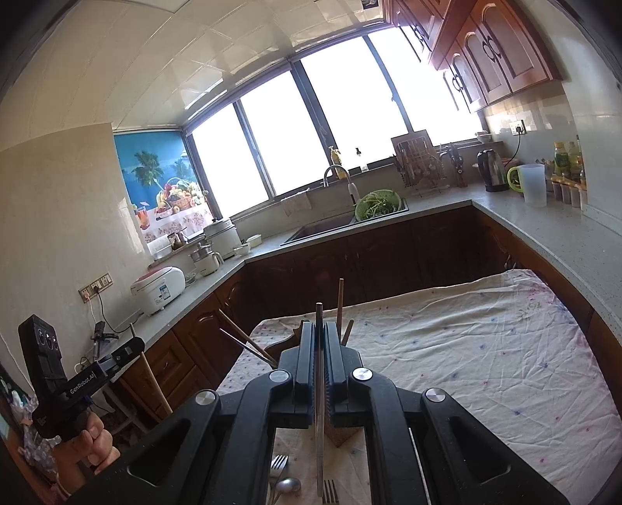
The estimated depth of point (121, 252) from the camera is 1.203 metres.
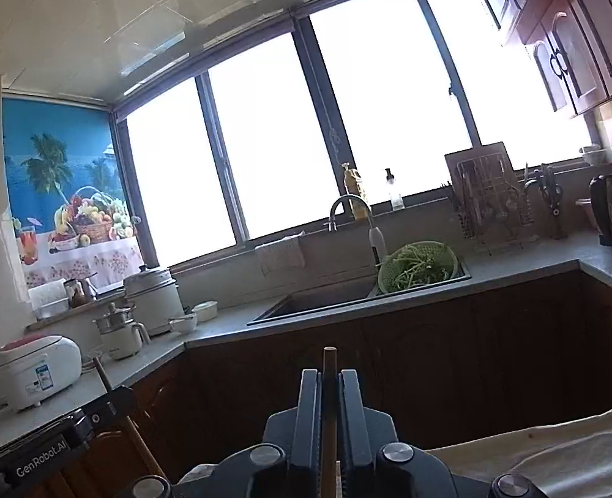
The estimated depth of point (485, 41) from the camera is 1.540 metres.
